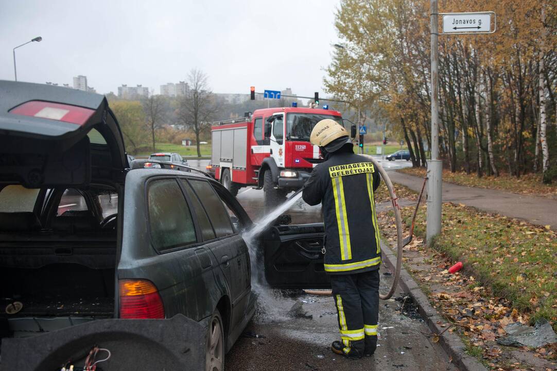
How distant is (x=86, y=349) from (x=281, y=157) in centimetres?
1262

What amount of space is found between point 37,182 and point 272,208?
1132cm

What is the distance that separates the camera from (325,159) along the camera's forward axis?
4762 mm

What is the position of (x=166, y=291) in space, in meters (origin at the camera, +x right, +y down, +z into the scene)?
(-0.63, 0.59, 2.96)

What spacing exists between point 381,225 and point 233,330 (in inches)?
344

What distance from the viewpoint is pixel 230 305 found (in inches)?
158

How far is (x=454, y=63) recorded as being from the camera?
24.8 m

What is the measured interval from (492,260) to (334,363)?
11.1 ft

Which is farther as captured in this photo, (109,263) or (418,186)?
(418,186)

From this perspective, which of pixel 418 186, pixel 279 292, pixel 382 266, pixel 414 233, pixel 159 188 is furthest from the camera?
pixel 418 186

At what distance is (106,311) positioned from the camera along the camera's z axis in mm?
3527

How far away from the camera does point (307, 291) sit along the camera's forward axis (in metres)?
6.01

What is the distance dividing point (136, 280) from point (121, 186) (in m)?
0.80

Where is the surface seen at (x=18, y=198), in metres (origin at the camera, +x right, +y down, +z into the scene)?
(-2.21, 0.11, 4.52)

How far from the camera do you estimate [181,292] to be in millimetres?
3117

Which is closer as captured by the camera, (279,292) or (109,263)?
(109,263)

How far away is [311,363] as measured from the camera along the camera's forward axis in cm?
444

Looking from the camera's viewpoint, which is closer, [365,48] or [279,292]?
[279,292]

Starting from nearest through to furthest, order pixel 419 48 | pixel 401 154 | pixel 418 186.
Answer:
pixel 418 186 → pixel 419 48 → pixel 401 154

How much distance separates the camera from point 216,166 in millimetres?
21000

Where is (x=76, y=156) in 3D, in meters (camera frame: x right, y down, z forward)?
(-1.17, -0.16, 3.07)

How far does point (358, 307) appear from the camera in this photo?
14.5ft

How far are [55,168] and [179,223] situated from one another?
866 mm
